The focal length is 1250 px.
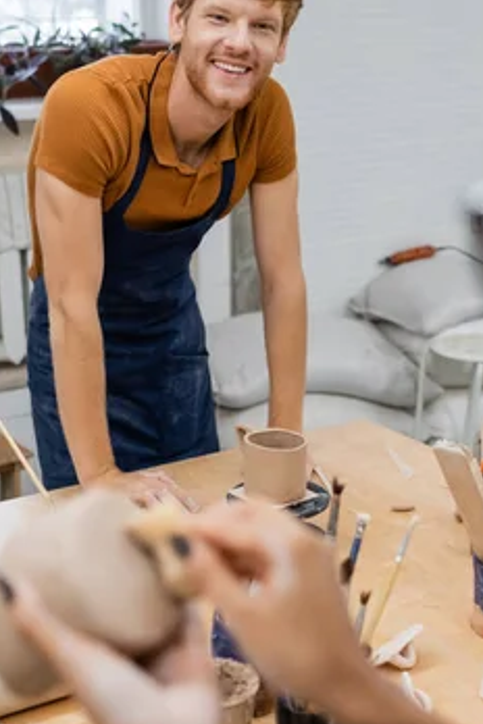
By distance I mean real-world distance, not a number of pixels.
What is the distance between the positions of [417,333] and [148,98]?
2.02 metres

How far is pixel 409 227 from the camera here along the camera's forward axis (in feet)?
14.8

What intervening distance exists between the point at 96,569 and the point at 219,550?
0.10 meters

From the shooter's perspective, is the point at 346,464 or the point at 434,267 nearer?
the point at 346,464

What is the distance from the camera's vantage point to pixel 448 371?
4.09 metres

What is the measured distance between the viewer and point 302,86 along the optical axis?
13.5 ft

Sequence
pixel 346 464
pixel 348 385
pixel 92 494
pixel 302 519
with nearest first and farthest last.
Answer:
pixel 92 494 → pixel 302 519 → pixel 346 464 → pixel 348 385

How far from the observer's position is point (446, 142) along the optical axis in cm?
452

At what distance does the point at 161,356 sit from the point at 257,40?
2.11 ft

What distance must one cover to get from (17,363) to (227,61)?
6.36 ft

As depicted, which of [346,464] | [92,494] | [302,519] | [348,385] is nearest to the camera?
[92,494]

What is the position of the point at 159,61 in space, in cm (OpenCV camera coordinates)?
(-15, -54, 226)

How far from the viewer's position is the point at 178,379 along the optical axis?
247 cm

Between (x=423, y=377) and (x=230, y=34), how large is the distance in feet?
6.42

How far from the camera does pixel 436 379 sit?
4079 mm

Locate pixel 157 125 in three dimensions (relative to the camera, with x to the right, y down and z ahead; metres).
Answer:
(-0.15, -0.42, 2.21)

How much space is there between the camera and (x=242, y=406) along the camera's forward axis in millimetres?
3673

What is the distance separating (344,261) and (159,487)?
8.26 ft

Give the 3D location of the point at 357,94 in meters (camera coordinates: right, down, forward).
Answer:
(0.39, -0.91, 4.24)

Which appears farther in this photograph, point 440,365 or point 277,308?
point 440,365

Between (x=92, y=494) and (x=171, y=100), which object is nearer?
(x=92, y=494)

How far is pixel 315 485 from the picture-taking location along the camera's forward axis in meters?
2.03

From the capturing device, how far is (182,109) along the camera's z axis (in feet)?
7.22
